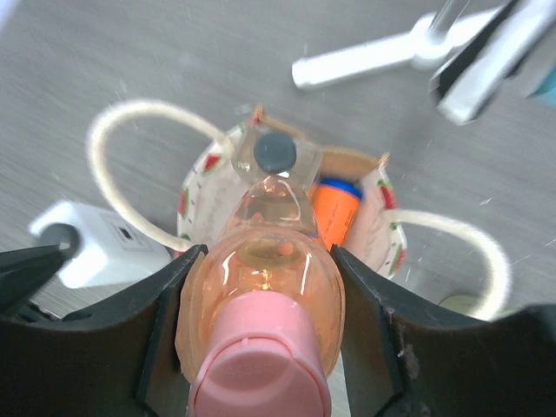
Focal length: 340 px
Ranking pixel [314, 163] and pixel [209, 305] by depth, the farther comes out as pixel [314, 163].
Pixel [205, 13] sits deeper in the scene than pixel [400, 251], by 0.200 meters.
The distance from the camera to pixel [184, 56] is 0.498 meters.
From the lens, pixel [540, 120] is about 0.437 meters away.
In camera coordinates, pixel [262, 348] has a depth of 0.070 meters.
